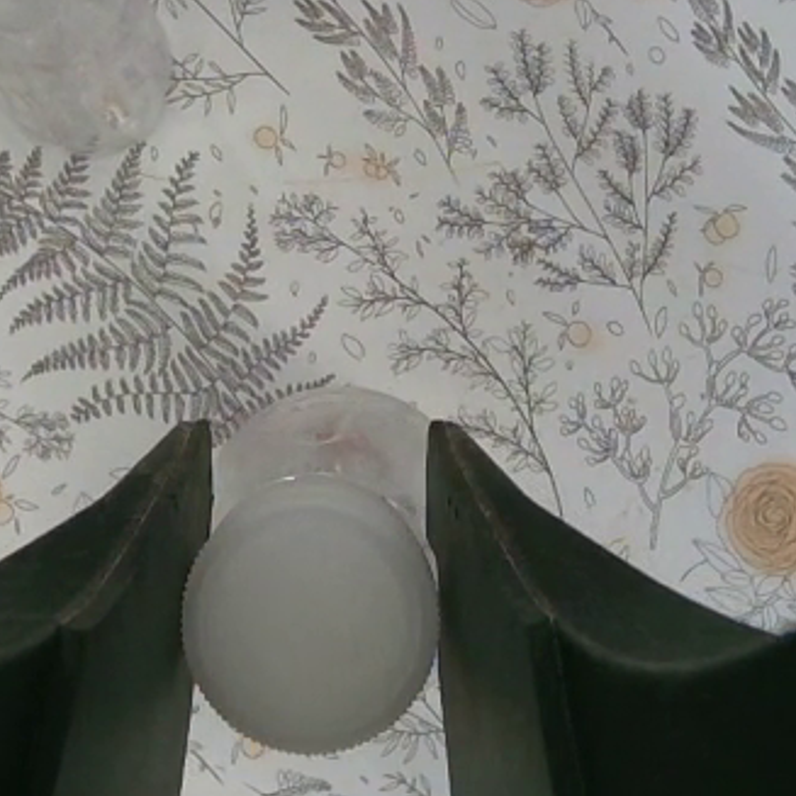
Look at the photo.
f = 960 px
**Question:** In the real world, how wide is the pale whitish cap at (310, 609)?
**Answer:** 1.2 inches.

